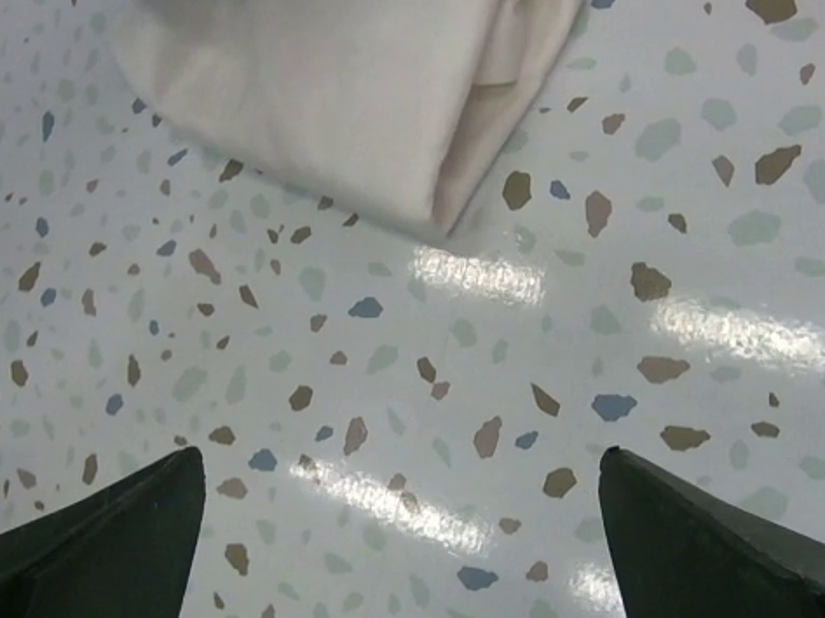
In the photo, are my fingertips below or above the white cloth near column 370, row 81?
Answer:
below
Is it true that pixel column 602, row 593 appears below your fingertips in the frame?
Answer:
yes
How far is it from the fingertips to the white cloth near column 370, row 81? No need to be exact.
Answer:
255 millimetres
